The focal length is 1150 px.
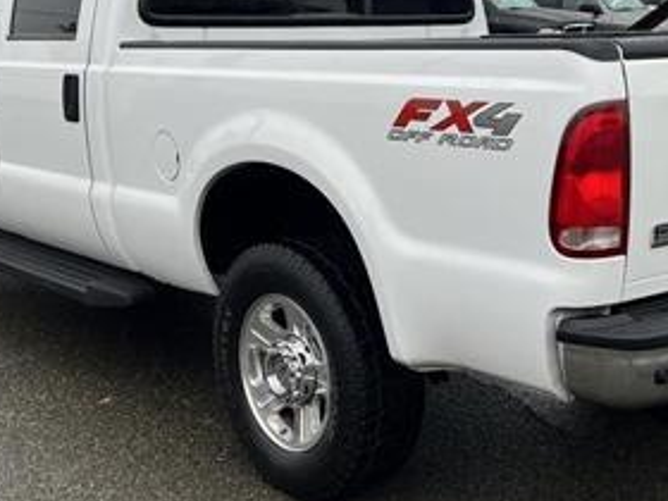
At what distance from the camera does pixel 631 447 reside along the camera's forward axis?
4.20 m

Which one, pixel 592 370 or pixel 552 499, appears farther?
pixel 552 499

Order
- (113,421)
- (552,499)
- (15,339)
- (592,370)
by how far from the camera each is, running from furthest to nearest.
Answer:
(15,339), (113,421), (552,499), (592,370)

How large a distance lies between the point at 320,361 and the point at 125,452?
1.02 m

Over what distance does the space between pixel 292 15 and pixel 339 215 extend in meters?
1.46

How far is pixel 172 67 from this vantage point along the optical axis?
398 centimetres

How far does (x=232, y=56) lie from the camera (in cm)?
375

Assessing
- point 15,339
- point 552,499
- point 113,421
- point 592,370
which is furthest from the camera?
point 15,339

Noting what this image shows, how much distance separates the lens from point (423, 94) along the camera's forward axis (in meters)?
3.03

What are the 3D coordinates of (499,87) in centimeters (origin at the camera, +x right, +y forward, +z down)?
(41, 283, -40)

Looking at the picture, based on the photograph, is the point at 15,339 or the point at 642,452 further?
the point at 15,339

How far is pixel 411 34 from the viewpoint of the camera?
16.5ft

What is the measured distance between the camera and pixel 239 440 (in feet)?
13.3

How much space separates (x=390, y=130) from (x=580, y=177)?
25.5 inches

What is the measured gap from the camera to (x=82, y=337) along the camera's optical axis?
18.7 feet

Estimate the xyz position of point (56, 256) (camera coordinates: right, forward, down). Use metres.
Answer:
(-1.20, 5.05, 0.03)

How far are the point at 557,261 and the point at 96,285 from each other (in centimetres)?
229

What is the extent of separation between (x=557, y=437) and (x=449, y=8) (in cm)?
206

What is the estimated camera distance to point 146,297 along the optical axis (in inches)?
175

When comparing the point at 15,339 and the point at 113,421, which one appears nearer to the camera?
the point at 113,421

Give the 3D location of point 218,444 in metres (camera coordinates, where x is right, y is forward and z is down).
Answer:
(-0.43, 4.29, 0.72)

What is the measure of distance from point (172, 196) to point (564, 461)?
1.68 m

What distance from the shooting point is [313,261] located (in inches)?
142
